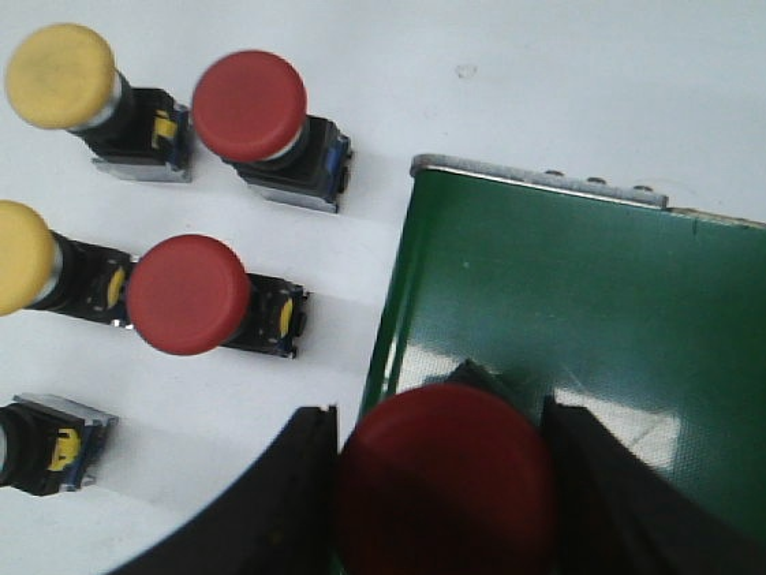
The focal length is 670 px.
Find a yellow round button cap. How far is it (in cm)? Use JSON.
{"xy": [25, 235], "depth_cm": 21.6}
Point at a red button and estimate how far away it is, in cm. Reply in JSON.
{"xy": [189, 286], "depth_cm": 20.9}
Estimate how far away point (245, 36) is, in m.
0.304
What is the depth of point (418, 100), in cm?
29.2
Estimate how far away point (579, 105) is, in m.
0.285
